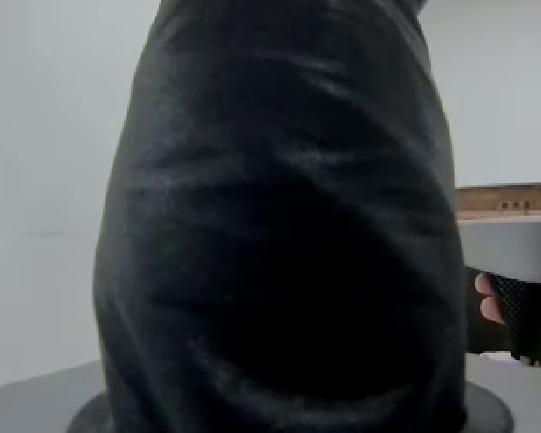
**Question:** I'm trying to figure out if the point at <102, 30> or the point at <494, 48> is closer to the camera. Which?
**Answer:** the point at <102, 30>

**Question:** Does the camera see the point at <84, 192> at a greater distance than the point at <466, 175>? Answer yes or no.
**Answer:** no

**Question:** Please report the distance between the lens and the point at <463, 46>.
**Answer:** 138.4 centimeters

**Question:** Please tell me the depth of the point at <63, 161> as seen from the camera.
**Answer:** 79.6 centimeters

**Question:** Checking: how far is the point at <508, 14> from my camera right now?
**Answer:** 111.5 centimeters

**Question:** how far away is the point at <494, 48> from the point at <84, 192>
**Answer:** 244.9 centimeters

